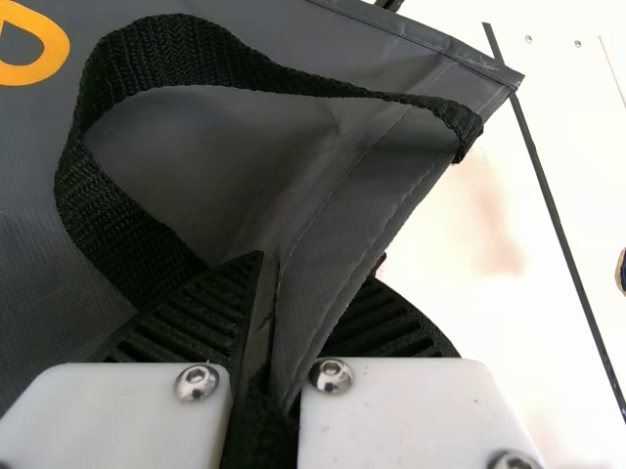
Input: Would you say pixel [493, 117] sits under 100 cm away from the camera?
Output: yes
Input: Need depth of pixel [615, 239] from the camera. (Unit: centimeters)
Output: 55.0 cm
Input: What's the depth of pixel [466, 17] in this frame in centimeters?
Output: 51.3 cm
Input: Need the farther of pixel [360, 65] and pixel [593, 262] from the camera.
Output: pixel [593, 262]
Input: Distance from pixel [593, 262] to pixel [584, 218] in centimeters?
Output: 6.2 cm
